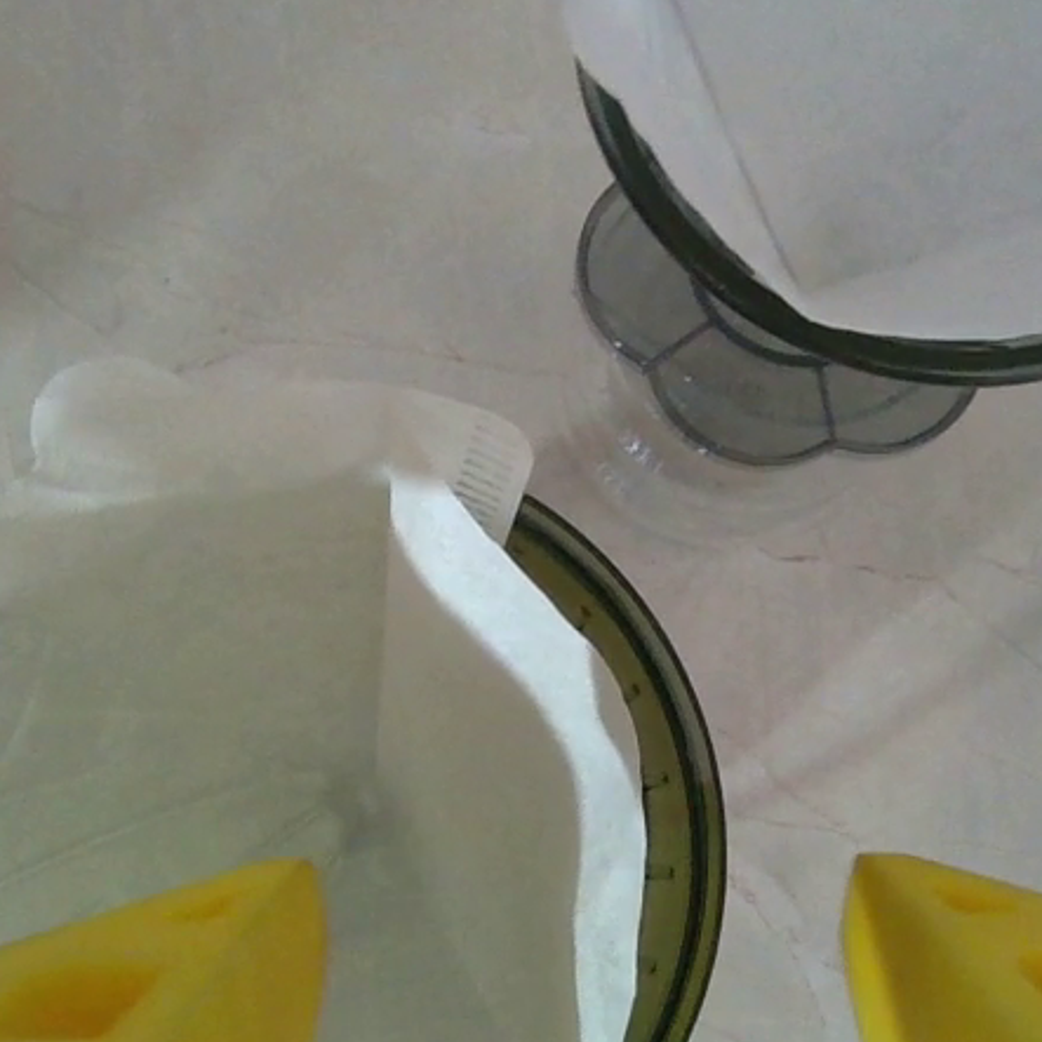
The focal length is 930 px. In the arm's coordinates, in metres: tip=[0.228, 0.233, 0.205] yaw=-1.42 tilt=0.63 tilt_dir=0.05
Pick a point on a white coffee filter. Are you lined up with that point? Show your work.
White coffee filter: at (201, 697)
Going straight down, the gripper lands at: (568, 877)
Gap right in the image ≈ -0.053 m
Gap up in the image ≈ 0.022 m
Image right, in the arm's axes = (cos(yaw), sin(yaw)) = (cos(-1.42), sin(-1.42)) = (0.150, -0.989)
Image up, in the arm's axes = (-sin(yaw), cos(yaw)) = (0.989, 0.150)
Move = gap right * image right + gap up * image up = -0.053 * (0.150, -0.989) + 0.022 * (0.989, 0.150) = (0.014, 0.056) m
Target = tip + move = (0.228, 0.233) + (0.014, 0.056) = (0.242, 0.289) m
Length of the move = sqrt(0.014^2 + 0.056^2) = 0.058 m
Lined up (within 0.02 m)? 0.058 >= 0.02, so no
